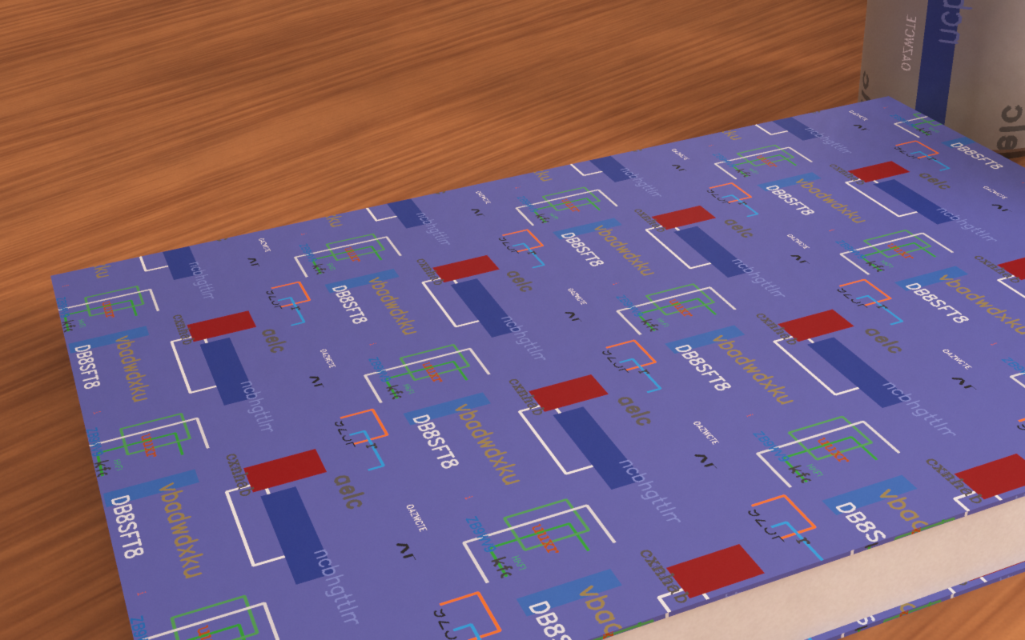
**In three-dimensional space, how far apart are point (971, 525) and point (78, 461)?
1: 123mm
2: 180mm**
2

**In terms of distance to the camera, which is greater: point (71, 423) or point (745, 566)?
1: point (745, 566)
2: point (71, 423)**
2

**Estimate the distance between the camera and point (376, 18).
1: 531mm
2: 276mm
3: 1020mm
4: 143mm**
1

